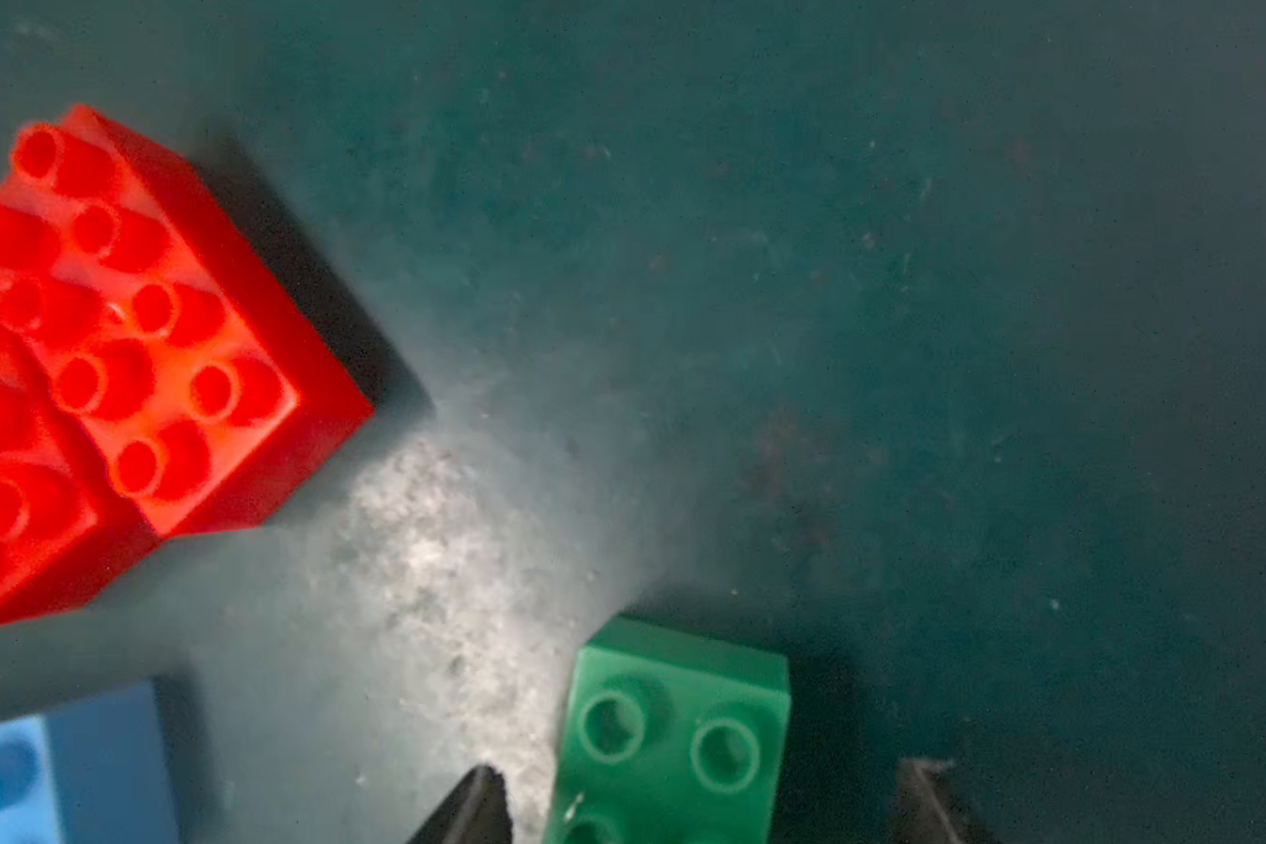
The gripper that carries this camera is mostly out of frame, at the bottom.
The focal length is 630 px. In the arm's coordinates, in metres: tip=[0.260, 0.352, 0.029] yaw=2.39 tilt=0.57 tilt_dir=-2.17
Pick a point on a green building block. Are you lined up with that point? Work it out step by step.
Green building block: at (679, 704)
Where the gripper would land: (678, 812)
Offset right in the image ≈ 0.001 m
Offset up in the image ≈ 0.016 m
Image right, in the arm's axes = (cos(yaw), sin(yaw)) = (cos(2.39), sin(2.39)) = (-0.731, 0.683)
Image up, in the arm's axes = (-sin(yaw), cos(yaw)) = (-0.683, -0.731)
Move = offset right × image right + offset up × image up = 0.001 × (-0.731, 0.683) + 0.016 × (-0.683, -0.731) = (-0.012, -0.011) m
Goal = tip + move = (0.260, 0.352) + (-0.012, -0.011) = (0.248, 0.341) m
Length of the move = √((-0.012)² + (-0.011)²) = 0.016 m
Lined up (within 0.02 m)? 0.016 < 0.02, so yes
